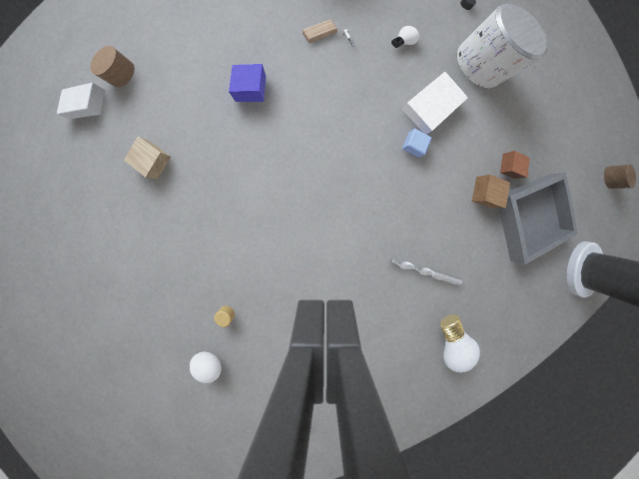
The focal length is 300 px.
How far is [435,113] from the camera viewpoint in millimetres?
307

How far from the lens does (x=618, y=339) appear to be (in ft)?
4.049

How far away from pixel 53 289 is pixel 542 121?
2.559ft

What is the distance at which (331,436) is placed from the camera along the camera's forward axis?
1.209 ft

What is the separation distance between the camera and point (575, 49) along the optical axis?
0.324 m

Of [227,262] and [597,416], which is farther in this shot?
[597,416]

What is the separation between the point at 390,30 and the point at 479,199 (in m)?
0.243

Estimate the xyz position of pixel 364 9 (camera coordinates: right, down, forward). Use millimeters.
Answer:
(60, -302, 312)

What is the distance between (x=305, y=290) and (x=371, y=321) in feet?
0.295

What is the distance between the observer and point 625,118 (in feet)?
1.116

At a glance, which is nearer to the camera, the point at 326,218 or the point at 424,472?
the point at 326,218

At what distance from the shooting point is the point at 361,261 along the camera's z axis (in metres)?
0.344

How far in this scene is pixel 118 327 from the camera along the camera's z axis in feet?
1.117

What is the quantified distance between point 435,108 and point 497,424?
1.702 meters

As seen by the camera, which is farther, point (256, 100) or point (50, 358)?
point (50, 358)

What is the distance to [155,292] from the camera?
0.338 metres

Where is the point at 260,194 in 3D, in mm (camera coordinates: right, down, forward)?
(-67, -51, 332)
